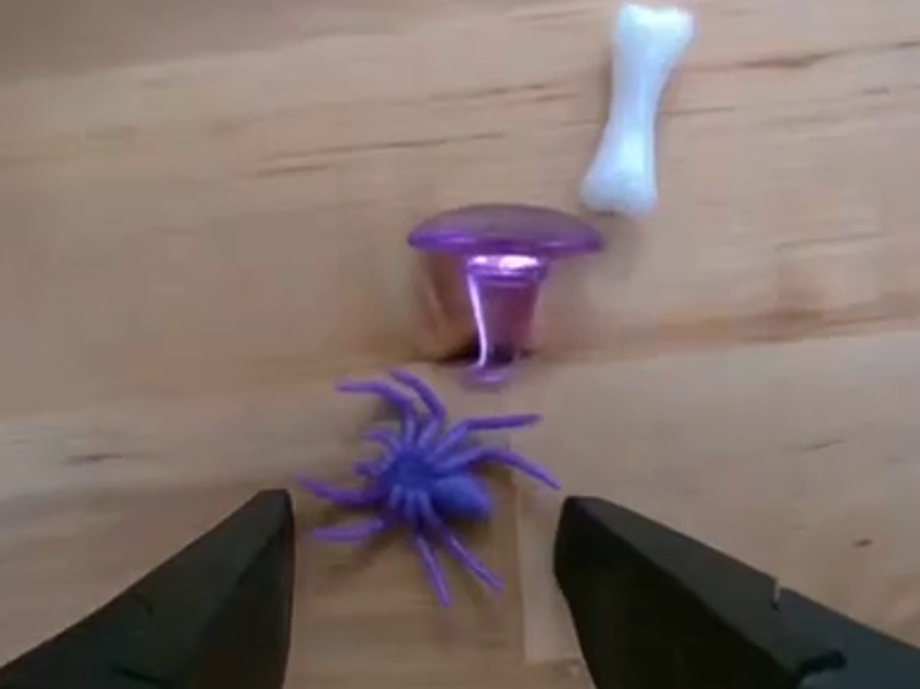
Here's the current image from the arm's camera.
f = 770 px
Once the picture is given a quarter turn to the left, is the smooth whitish bone positioned lower or higher than the glossy purple mushroom-like trinket?
Answer: higher
Scanning the photo from top to bottom, do you reach the smooth whitish bone before the glossy purple mushroom-like trinket?
Answer: yes
If the glossy purple mushroom-like trinket and the smooth whitish bone were packed into a tray keeping their left-to-right order from the photo, which end would the glossy purple mushroom-like trinket go in, left or right?
Answer: left
In a coordinate system for this image where y increases upward, would the glossy purple mushroom-like trinket get a lower y value than the purple spider?
Answer: no
Scanning the photo from top to bottom, which of the smooth whitish bone or the purple spider would you reach first?
Answer: the smooth whitish bone
